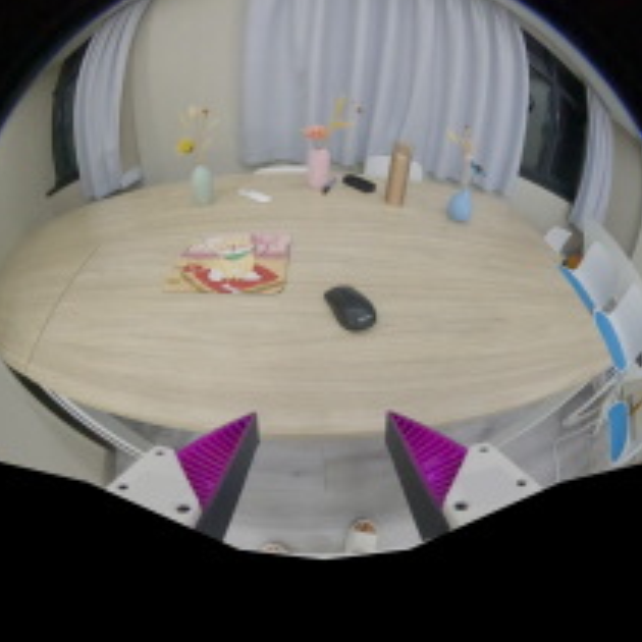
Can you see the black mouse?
yes
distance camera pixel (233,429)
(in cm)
13.3 cm
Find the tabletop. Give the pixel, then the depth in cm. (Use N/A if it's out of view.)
(166,359), 37.3 cm
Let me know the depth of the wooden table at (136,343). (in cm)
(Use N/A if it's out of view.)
38.4 cm
